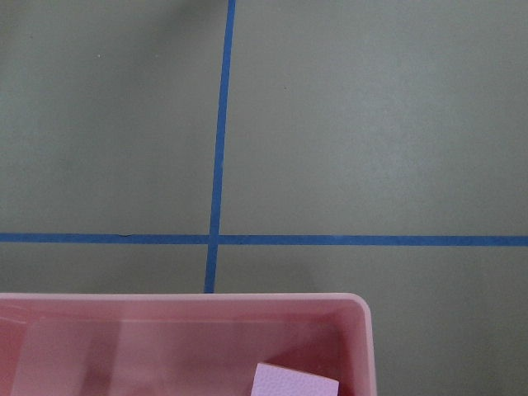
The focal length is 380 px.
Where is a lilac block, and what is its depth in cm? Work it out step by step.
Position in the image: (274, 379)
Edge pixels: (254, 379), (333, 379)
Apparent size = 333 - 254 = 79 px
True size: about 5.8 cm
Depth = focal length * true size / apparent size = 380 * 5.8 / 79 = 27.9 cm
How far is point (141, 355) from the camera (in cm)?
35.5
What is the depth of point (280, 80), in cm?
46.5
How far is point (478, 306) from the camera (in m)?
0.351
